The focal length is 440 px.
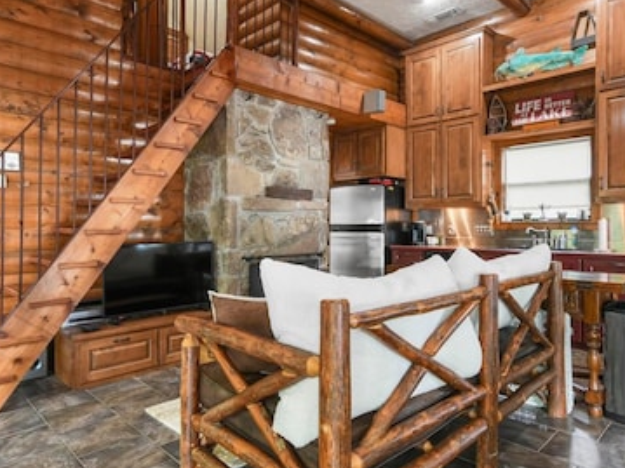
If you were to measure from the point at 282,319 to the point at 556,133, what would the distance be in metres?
4.50

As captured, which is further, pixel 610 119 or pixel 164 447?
pixel 610 119

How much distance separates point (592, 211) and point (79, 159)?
5041mm

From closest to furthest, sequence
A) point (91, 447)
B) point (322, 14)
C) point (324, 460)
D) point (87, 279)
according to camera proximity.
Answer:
point (324, 460)
point (91, 447)
point (87, 279)
point (322, 14)

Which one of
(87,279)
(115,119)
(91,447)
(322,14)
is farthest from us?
(322,14)

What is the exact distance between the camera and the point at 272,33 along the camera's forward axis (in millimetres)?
5076

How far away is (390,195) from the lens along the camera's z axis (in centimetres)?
568

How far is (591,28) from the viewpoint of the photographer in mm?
4650

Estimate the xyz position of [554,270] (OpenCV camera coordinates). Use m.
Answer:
(1.41, 0.21, 2.68)

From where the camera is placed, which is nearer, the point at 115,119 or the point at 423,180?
the point at 115,119

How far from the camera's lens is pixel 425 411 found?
5.62ft

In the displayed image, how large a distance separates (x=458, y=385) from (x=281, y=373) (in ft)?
2.66

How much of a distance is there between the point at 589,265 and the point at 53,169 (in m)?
4.79

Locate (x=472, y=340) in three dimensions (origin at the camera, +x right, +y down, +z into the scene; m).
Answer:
(0.70, 0.47, 2.02)

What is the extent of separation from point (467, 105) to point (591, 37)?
1306 mm

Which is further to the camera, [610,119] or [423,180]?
[423,180]

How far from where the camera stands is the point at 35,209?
3.38 metres

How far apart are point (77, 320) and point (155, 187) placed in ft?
4.09

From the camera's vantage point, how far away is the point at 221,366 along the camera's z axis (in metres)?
1.74

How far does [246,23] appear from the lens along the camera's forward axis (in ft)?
17.9

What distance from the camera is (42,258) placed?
3469 millimetres

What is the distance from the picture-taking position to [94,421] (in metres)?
2.58

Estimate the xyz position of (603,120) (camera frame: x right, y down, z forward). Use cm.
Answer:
(278, -110, 439)
